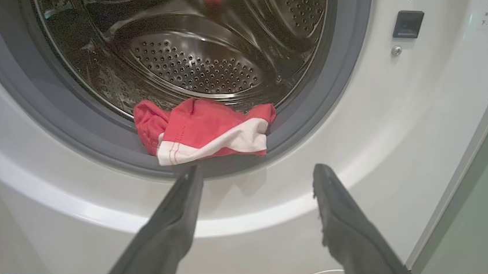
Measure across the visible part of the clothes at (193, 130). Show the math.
Physical span ≈ 13.9 cm
Endpoints: (139, 133), (268, 128)
Span in the image = √((268 − 139)² + (133 − 128)²) = 129 px
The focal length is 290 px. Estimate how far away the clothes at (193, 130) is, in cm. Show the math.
Depth = focal length × physical span / span in the image = 290 × 13.9 / 129 = 31.2 cm
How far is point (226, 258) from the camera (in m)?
0.39
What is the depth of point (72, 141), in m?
0.28
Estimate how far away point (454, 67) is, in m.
0.25
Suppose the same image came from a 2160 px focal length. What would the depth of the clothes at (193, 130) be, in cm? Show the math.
Depth = focal length × physical span / span in the image = 2160 × 13.9 / 129 = 232.7 cm
